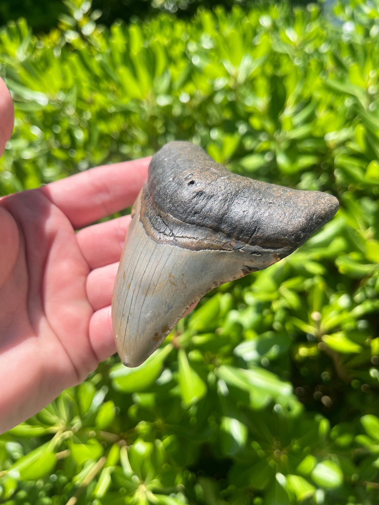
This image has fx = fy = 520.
Need depth of the green leaf at x=255, y=380 from the camera. A rough figure will do. 340 millimetres.
From this vantage point, how far off is point x=206, y=342? A rough figure will do. 329 millimetres.
For this image, determine the depth of point x=70, y=282. A rough figure will do. 357 millimetres.
